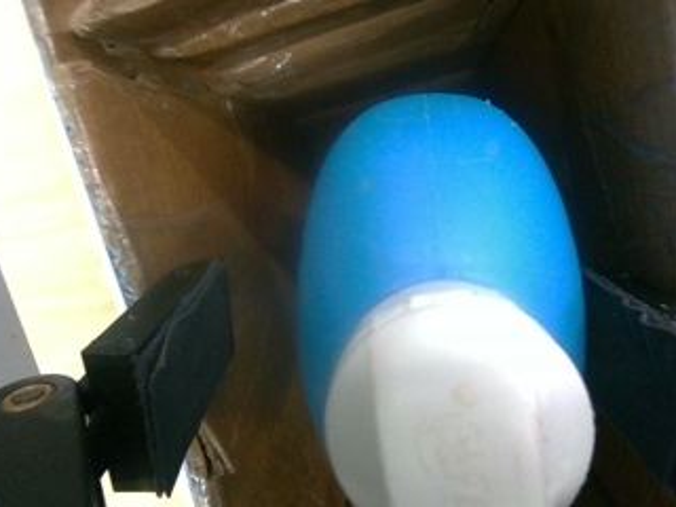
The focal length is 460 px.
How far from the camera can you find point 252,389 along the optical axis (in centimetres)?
12.1

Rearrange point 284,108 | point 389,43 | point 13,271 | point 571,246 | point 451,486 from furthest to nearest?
point 13,271 → point 284,108 → point 389,43 → point 571,246 → point 451,486

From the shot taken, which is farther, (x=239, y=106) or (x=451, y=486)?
(x=239, y=106)

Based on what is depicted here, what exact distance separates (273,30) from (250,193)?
1.99 inches

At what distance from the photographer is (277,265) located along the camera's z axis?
157 mm

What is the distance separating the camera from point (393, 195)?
0.067 metres

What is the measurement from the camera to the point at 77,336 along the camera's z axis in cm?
30.4

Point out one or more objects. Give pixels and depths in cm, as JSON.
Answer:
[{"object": "blue bottle", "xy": [442, 199], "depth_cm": 6.5}, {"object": "white cap", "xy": [457, 406], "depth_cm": 5.0}]

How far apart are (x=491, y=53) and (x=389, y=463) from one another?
0.551ft

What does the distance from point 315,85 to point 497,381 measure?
146 mm

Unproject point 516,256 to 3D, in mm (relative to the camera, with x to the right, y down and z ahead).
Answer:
(25, 0, 63)

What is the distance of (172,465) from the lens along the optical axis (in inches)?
2.71

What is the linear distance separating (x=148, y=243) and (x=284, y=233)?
79mm

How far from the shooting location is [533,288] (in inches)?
2.50

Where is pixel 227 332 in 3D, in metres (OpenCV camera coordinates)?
(-0.022, 0.016, 0.091)

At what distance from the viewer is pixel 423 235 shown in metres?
0.063

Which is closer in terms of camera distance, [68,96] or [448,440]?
[448,440]

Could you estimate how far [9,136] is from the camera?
0.288 meters
